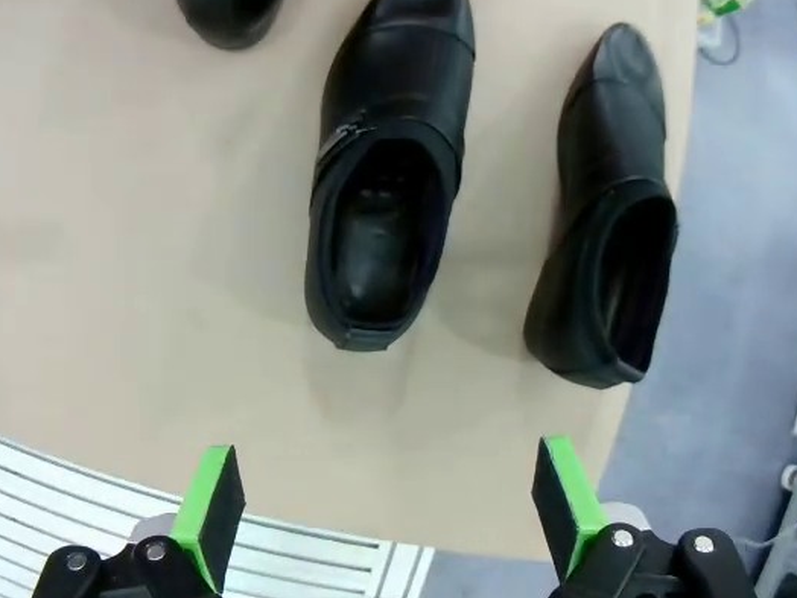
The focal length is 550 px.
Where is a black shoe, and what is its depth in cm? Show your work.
Location: (399, 82)
Edge pixels: (321, 147), (459, 163)
Apparent size = √((459 − 321)² + (163 − 147)²) = 139 px
Real size ≈ 7.8 cm
Depth = focal length × real size ÷ apparent size = 550 × 7.8 ÷ 139 = 30.9 cm
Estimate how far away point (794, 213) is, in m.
1.47
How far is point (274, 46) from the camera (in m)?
0.36
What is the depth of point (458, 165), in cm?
30.6
